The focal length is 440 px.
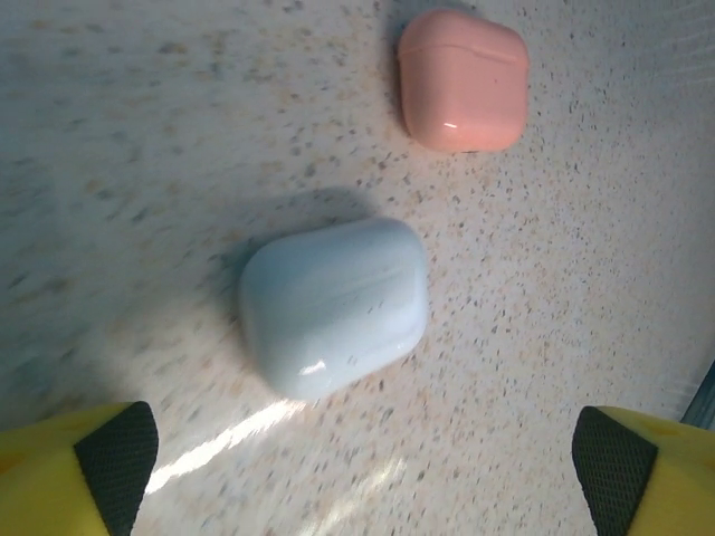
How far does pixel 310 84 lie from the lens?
124 millimetres

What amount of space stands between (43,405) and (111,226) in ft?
0.129

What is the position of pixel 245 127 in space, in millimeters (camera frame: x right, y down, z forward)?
(-29, -36, 112)

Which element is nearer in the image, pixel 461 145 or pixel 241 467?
pixel 241 467

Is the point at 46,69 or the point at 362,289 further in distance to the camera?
the point at 362,289

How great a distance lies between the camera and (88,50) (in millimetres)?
89

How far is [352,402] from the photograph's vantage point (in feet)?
0.473

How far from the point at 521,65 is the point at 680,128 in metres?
0.301

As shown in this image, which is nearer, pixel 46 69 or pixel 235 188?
pixel 46 69

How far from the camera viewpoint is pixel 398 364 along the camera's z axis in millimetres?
157

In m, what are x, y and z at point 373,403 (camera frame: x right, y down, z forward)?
(0.006, 0.047, 0.150)

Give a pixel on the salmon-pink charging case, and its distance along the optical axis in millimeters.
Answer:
(461, 79), 137 millimeters

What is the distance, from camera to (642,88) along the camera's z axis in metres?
0.298

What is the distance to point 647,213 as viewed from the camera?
325 mm

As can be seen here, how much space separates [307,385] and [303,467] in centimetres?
3.8

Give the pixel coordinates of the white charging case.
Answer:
(335, 306)

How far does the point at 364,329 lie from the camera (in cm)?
11.7

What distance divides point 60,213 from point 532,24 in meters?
0.207

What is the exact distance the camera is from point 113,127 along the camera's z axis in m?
0.093
